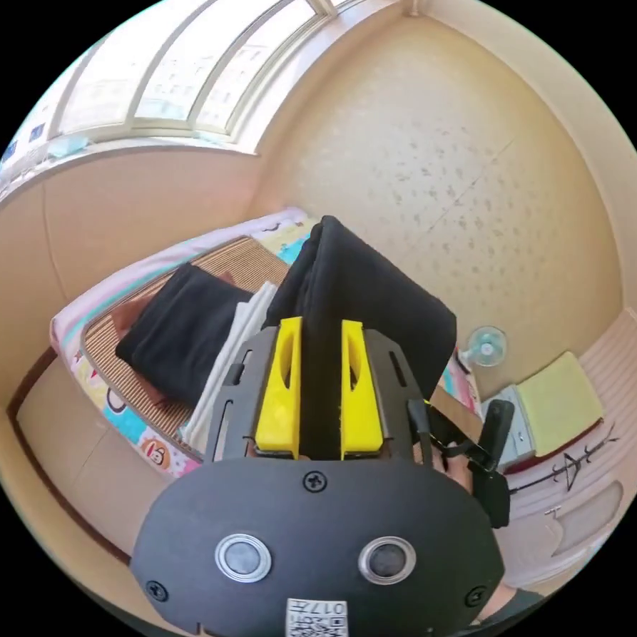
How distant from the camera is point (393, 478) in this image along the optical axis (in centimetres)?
4.4

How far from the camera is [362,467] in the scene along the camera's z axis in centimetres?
4.8

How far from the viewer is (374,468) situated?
0.047m

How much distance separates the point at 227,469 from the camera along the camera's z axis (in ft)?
0.151

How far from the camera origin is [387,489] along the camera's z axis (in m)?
0.042

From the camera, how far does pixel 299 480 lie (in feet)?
0.147

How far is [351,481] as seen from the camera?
4.5 cm

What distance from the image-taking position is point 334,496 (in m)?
0.041
